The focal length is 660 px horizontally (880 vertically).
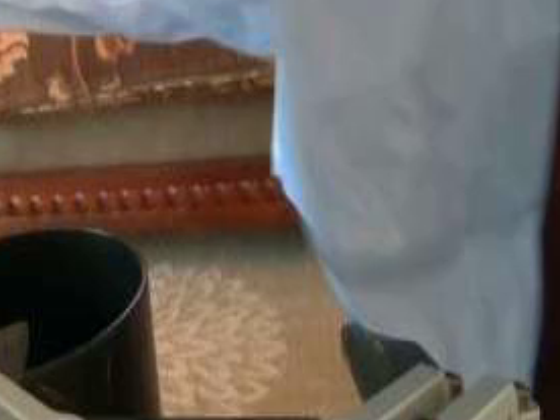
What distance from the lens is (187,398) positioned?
86.9cm

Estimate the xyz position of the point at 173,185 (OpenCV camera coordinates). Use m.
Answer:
(-0.174, -0.029, 1.055)

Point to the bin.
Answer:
[19, 325]

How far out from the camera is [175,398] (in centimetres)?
86.8

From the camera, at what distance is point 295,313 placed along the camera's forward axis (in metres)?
1.005

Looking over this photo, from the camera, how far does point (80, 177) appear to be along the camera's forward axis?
106.1cm

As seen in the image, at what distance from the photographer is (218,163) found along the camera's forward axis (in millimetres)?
1049

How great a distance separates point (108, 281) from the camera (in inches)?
23.70

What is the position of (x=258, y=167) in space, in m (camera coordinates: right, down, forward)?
(-0.037, -0.051, 1.045)

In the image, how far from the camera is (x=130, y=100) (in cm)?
97.2

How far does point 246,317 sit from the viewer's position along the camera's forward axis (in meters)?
1.007

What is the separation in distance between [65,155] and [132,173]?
116 millimetres
